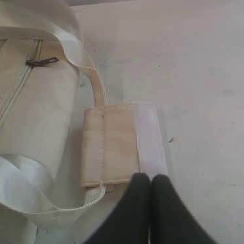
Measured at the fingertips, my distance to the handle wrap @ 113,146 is two hundred six millimetres.
